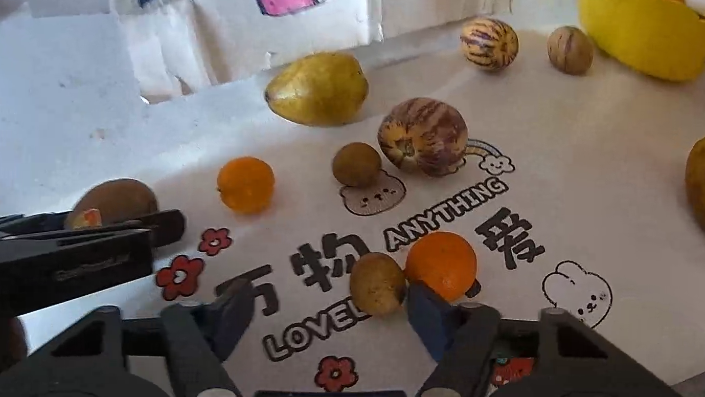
After turning the image 90 degrees counterclockwise, is the orange at x=441, y=263 above or below the pear?
=> Above.
Numbering them 1 and 2 from the left in this photo, which gets number 1, the pear or the orange at x=441, y=263?
=> The pear.
When handing tools across in bottom-to-top image order, which of the pear or the orange at x=441, y=263 passes over first?
=> The orange.
To make the small tan fruit at x=376, y=282 as far from the camera as the pear, which way would the small tan fruit at x=376, y=282 need to move, toward the camera or away from the camera?
=> Away from the camera.
